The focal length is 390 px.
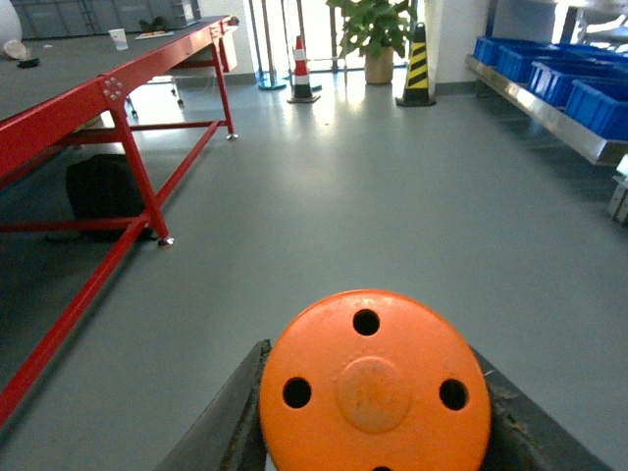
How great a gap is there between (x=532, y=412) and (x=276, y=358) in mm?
47

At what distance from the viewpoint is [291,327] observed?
0.08 meters

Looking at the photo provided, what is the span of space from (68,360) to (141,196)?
868mm

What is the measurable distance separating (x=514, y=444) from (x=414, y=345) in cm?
2.2

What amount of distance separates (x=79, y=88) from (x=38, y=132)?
0.28 metres

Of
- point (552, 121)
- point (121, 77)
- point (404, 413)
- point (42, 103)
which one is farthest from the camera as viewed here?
point (552, 121)

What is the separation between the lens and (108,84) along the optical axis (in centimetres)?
148.4

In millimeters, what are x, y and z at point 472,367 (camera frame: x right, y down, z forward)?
(28, 23, 72)

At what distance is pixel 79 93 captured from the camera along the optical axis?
1324mm

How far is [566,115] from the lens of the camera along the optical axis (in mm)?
2052

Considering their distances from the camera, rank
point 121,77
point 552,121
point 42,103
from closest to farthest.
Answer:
point 42,103 → point 121,77 → point 552,121

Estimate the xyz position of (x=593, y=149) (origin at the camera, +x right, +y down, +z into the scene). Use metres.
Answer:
(1.261, -0.433, 1.795)

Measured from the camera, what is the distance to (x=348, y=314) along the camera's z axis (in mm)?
75

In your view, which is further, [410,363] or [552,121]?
[552,121]

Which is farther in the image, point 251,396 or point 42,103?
point 42,103

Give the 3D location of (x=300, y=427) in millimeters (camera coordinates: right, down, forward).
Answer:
(-3, 32, 67)

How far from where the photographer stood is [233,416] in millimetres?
70

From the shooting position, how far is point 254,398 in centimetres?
7.2

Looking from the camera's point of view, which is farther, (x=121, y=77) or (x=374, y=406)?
(x=121, y=77)

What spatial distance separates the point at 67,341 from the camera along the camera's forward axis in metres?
1.47

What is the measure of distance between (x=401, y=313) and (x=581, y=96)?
94.36 inches

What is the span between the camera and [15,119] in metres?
1.07

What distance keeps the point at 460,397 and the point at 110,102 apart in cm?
173.2
